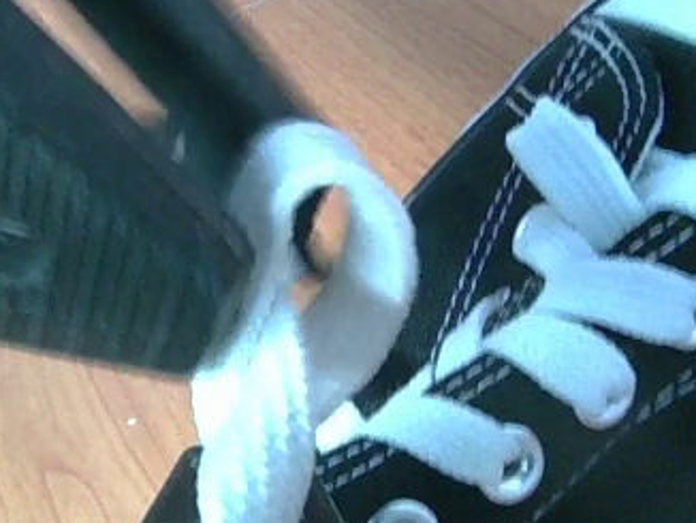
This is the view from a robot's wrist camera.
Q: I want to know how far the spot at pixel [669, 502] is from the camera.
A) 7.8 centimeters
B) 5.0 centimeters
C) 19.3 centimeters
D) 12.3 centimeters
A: D
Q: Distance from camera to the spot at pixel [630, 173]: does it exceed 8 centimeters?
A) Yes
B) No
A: A
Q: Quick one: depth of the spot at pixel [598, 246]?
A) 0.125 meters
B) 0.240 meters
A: A
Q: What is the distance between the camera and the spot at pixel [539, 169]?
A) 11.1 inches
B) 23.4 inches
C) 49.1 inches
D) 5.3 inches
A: D
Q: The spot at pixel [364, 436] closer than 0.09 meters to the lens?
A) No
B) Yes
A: A
